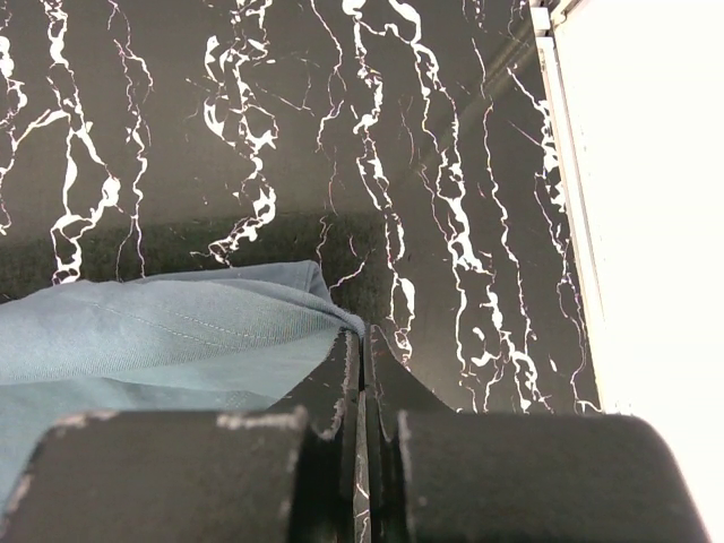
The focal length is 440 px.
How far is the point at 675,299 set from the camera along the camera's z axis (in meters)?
0.349

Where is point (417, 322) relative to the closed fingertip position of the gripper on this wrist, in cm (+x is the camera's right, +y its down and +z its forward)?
(4.1, 1.6, 19.1)

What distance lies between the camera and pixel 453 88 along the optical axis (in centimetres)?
36.7

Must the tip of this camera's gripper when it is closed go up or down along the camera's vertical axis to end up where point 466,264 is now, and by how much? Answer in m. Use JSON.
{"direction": "up", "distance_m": 0.029}

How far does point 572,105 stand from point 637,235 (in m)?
0.134

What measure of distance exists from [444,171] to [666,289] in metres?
0.205

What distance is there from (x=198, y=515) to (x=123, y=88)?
0.364 m

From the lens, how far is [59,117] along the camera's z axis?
30.7 cm

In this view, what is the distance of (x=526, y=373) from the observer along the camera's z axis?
353 millimetres

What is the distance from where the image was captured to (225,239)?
32.0cm

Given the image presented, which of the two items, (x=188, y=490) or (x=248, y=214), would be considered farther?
(x=248, y=214)

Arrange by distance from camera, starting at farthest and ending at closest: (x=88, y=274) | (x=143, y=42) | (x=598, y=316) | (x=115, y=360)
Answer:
(x=598, y=316) > (x=143, y=42) > (x=88, y=274) > (x=115, y=360)

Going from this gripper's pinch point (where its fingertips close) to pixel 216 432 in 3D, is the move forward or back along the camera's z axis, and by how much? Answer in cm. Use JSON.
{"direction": "back", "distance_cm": 11.6}

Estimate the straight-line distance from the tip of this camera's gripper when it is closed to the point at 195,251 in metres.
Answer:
0.208

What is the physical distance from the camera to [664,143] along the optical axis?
0.344 meters

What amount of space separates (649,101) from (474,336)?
0.236 m

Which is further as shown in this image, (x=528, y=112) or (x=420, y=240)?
(x=528, y=112)

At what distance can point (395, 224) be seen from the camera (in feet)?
1.133

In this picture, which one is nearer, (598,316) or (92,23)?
(92,23)

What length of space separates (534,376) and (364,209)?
0.189 metres

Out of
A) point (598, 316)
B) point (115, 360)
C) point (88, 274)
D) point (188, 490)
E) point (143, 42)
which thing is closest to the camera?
point (188, 490)

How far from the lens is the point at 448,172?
0.358 metres

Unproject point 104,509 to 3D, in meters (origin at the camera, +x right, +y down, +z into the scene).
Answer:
(-0.018, 0.016, 0.030)

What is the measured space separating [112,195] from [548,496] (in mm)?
345

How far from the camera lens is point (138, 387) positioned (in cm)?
29.1

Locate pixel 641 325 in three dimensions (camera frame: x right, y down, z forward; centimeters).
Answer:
(23.9, 4.2, 38.1)

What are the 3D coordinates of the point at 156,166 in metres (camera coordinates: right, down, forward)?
(-0.151, -0.079, 0.316)
